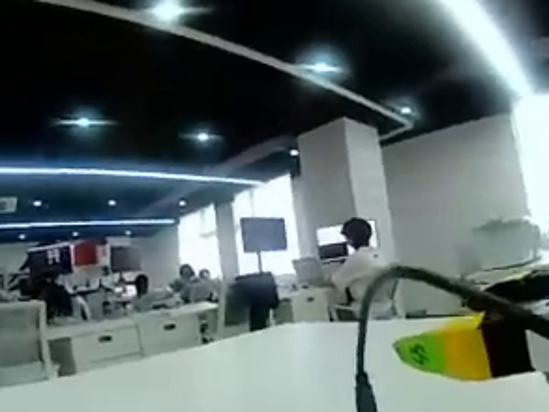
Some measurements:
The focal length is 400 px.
the surface at (407, 377) vs the surface at (533, 100), which is further away
the surface at (533, 100)
Which has the lower depth value, the surface at (516, 379) or the surface at (330, 235)?
the surface at (516, 379)
What's the range from the camera to the surface at (240, 137)? Give it in feet.
roughly 17.5 feet
